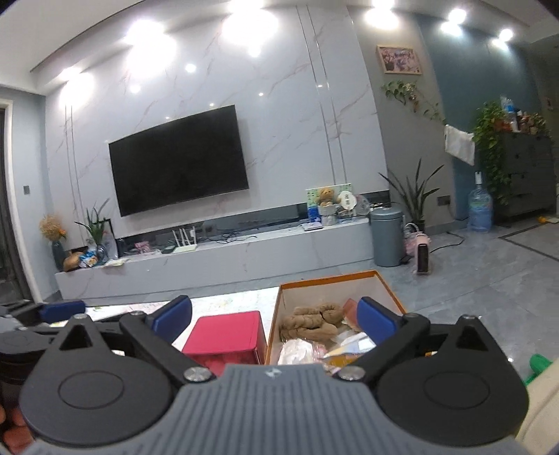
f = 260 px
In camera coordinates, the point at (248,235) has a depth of 2.12 m.
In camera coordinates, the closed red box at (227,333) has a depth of 0.39 m.
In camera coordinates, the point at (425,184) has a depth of 2.11 m.
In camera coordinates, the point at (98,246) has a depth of 2.07 m.
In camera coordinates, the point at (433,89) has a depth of 1.92 m.
